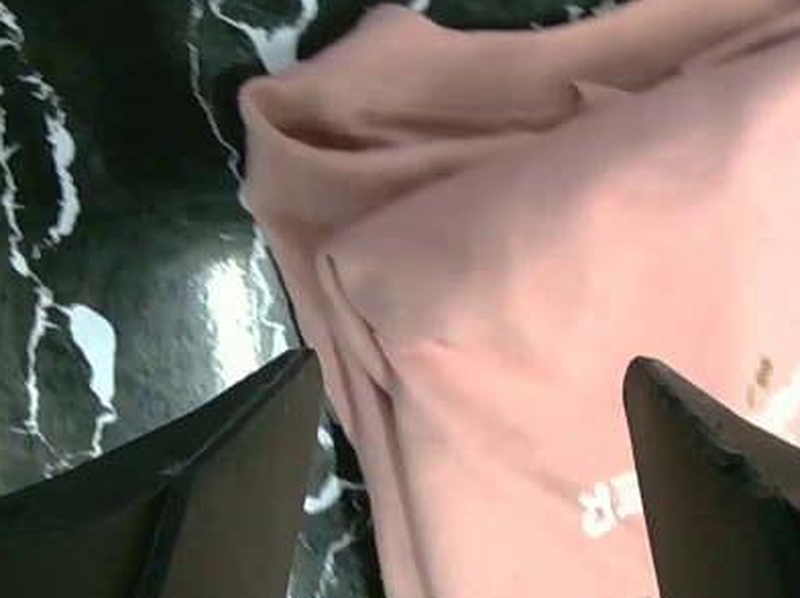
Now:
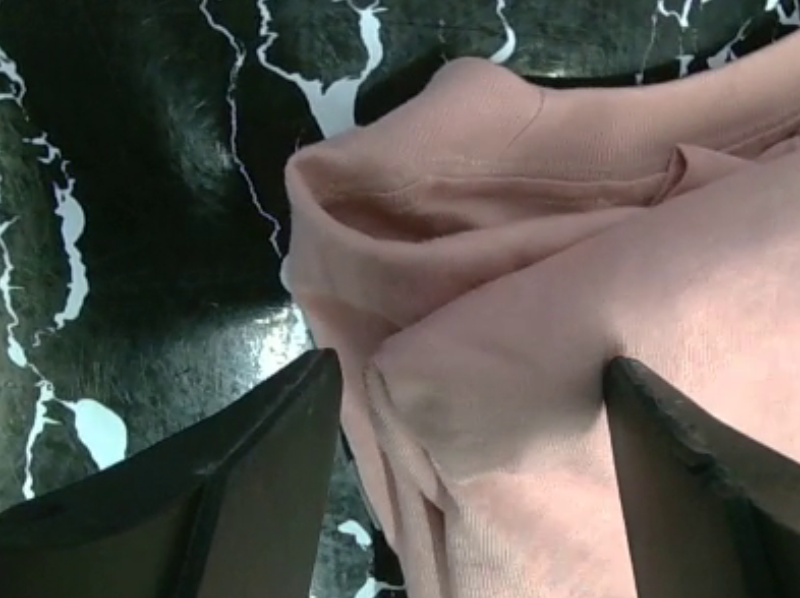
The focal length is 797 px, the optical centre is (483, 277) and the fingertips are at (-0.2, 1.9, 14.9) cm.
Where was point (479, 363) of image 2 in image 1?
[404, 243]
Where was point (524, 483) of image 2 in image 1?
[457, 358]
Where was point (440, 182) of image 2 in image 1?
[370, 110]
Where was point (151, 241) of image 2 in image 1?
[130, 165]
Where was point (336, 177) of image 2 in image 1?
[284, 104]
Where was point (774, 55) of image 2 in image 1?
[650, 4]
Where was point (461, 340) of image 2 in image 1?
[396, 229]
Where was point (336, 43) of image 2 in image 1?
out of view
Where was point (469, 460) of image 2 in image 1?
[408, 333]
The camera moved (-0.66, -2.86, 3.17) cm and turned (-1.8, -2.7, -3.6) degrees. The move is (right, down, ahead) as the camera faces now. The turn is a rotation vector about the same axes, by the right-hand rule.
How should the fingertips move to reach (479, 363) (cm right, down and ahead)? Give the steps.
Match in image 1: (404, 243)
Lens distortion: small
Without the rotation = (404, 243) rotated by (1.8, 2.7, 3.6) degrees = (445, 214)
Disparity in y = 214 - 363 = -149 px
Pixels from centre = 214 - 277 = -63 px
Depth = (focal length * move down - pixels from centre * move ahead) / disparity = (797 * (-2.86) - (-63) * 3.17) / (-149) = (-2279.42 - (-199.71)) / (-149) = -2079.71 / (-149) = 14.0 cm
Right of the camera = (x - centre x) * depth / focal length = (479 - 483) * 14.0 / 797 = -0.1 cm
Down from the camera = (y - centre y) * depth / focal length = (363 - 277) * 14.0 / 797 = 1.5 cm
From the fingertips = (right, down, depth) - fingertips = (-0.1, 1.5, 14.0) - (-0.2, 1.9, 14.9) = (0.1, -0.4, -0.9) cm
Between the fingers? yes
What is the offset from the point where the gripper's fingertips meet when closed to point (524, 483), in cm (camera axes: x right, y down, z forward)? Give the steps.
Match in image 1: (457, 358)
Lens distortion: small
Without the rotation = (457, 358) rotated by (1.8, 2.7, 3.6) degrees = (490, 332)
Disparity in y = 332 - 483 = -151 px
Pixels from centre = 332 - 277 = 55 px
Depth = (focal length * move down - pixels from centre * move ahead) / disparity = (797 * (-2.86) - 55 * 3.17) / (-151) = (-2279.42 - 174.35) / (-151) = -2453.77 / (-151) = 16.3 cm
Right of the camera = (x - centre x) * depth / focal length = (524 - 483) * 16.3 / 797 = 0.8 cm
Down from the camera = (y - centre y) * depth / focal length = (483 - 277) * 16.3 / 797 = 4.2 cm
From the fingertips = (right, down, depth) - fingertips = (0.8, 4.2, 16.3) - (-0.2, 1.9, 14.9) = (1.0, 2.3, 1.4) cm
Between the fingers? no
